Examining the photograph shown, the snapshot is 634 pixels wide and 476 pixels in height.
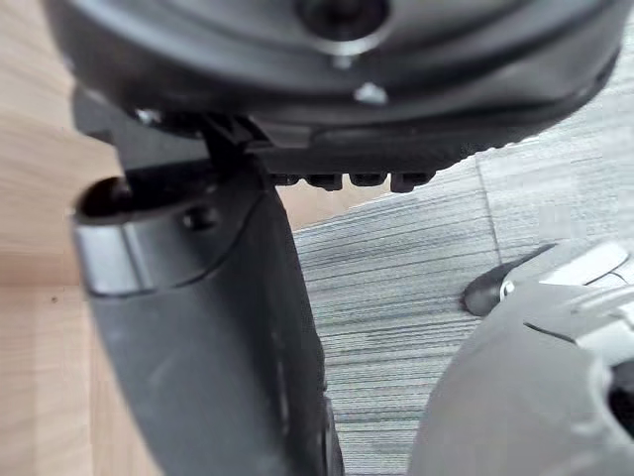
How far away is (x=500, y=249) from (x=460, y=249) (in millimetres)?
67

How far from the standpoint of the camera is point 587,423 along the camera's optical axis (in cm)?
6.2

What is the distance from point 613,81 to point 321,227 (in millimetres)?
578

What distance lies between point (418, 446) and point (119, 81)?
0.11 meters

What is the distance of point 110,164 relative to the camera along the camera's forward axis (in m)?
0.33

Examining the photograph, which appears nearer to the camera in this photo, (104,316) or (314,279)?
(104,316)

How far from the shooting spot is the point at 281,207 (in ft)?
0.23

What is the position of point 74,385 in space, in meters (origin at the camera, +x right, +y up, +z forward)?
(-0.411, -0.236, 0.492)

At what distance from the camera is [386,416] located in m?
0.61

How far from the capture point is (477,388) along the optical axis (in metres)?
0.09

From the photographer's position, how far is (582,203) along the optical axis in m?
0.50

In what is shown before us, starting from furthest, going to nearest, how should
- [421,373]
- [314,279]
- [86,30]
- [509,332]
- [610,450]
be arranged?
[314,279] → [421,373] → [509,332] → [610,450] → [86,30]

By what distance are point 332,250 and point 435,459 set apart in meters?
0.59

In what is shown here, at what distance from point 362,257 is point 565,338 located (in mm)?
538

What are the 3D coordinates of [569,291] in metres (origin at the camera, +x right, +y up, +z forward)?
(0.108, -0.021, 0.131)

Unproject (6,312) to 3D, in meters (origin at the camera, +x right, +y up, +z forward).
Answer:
(-0.456, -0.101, 0.423)

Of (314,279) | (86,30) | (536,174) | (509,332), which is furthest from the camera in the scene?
(314,279)

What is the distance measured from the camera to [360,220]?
63.9 centimetres

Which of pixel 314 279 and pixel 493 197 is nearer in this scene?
pixel 493 197

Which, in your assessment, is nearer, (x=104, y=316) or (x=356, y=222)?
(x=104, y=316)

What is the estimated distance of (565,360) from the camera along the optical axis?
84mm

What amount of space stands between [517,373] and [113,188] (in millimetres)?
108

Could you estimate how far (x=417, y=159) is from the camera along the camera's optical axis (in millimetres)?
71
